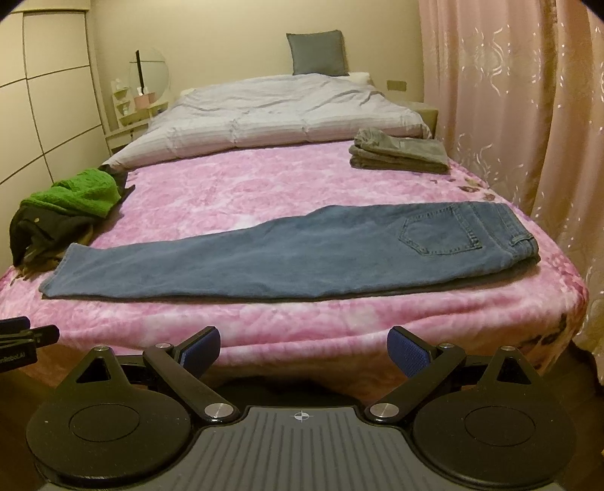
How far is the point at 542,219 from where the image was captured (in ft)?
2.758

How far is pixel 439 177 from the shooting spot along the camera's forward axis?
667 millimetres

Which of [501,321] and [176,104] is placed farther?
[176,104]

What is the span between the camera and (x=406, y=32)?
157.2 cm

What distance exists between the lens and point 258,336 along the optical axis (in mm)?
320

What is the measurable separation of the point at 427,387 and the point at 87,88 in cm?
279.6

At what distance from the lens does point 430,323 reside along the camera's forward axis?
0.986 feet

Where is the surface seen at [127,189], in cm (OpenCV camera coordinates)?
(-59.4, -24.7, 81.4)

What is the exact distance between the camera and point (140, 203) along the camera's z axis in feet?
2.423

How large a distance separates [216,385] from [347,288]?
0.210m

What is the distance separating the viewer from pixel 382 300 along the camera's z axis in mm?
331

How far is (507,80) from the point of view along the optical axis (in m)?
0.852

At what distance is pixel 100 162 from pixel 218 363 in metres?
2.427

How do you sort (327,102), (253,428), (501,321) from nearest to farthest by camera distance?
(253,428) < (501,321) < (327,102)

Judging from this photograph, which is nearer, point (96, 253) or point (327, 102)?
point (96, 253)

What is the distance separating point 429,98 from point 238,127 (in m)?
1.581

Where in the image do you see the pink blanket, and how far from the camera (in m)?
(234, 189), 0.735 m

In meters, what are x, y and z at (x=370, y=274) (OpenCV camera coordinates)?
(0.093, 0.018, 0.369)
